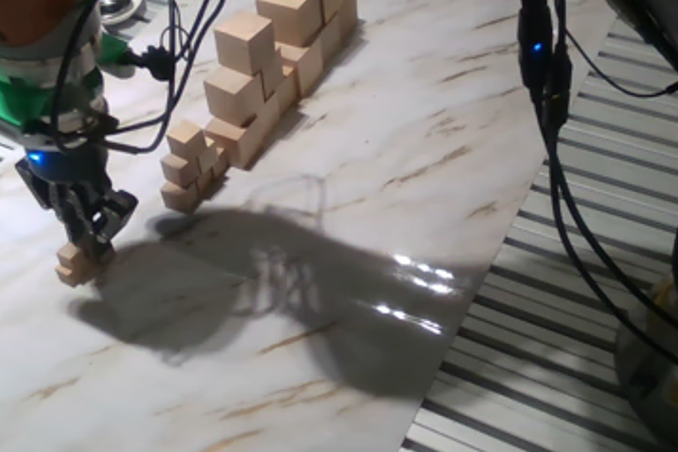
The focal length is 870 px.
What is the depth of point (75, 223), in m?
0.94
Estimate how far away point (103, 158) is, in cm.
84.4
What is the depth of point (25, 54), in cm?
70.1
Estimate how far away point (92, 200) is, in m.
0.86
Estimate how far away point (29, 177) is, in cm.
89.5
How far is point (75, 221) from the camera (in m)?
0.94
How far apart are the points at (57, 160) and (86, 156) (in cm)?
2.6
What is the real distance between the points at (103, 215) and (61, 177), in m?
0.09
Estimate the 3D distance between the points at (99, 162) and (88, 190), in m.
0.03
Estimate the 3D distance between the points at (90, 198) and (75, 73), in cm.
16.1
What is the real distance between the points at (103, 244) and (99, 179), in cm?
9.4
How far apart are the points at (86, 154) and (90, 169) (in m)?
0.02
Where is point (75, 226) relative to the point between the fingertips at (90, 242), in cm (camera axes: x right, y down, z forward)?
-1.5, -1.6, -0.3
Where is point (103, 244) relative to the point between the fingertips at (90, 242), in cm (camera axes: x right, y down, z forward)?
2.3, 0.1, -2.9
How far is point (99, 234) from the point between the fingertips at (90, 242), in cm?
4.5
